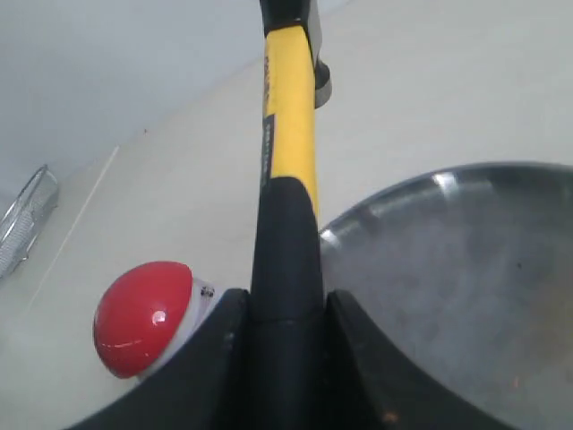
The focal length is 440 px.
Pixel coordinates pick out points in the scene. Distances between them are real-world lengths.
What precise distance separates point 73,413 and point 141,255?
0.567 ft

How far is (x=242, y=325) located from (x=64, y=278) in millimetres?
697

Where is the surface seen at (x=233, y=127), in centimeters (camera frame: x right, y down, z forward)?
(-6.3, -8.6, 53.8)

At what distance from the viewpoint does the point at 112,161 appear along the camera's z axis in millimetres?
884

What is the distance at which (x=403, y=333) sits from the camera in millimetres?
225

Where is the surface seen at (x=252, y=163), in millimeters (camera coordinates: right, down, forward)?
(-34, -36, 451)

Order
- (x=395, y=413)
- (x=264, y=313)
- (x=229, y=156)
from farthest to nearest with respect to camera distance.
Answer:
(x=229, y=156), (x=264, y=313), (x=395, y=413)

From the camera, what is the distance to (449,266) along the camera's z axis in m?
0.23

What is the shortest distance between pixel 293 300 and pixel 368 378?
1.03 inches

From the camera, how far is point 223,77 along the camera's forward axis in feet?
2.13

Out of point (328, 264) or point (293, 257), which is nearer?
point (293, 257)

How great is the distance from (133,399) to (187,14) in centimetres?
57.7

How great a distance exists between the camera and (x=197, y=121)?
0.65 meters

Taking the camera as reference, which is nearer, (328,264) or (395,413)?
(395,413)

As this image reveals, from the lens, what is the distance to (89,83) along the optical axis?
0.75 metres

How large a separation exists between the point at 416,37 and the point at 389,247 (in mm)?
200

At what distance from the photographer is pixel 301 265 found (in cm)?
10.3

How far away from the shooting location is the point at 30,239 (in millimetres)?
1015

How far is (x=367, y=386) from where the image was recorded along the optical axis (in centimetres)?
7.3

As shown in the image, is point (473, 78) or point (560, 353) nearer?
point (560, 353)

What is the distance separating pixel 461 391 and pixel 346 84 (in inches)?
11.16

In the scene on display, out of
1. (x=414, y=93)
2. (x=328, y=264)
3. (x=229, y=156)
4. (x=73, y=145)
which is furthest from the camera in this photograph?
(x=73, y=145)

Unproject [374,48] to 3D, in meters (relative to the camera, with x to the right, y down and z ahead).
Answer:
(0.081, -0.136, 0.403)
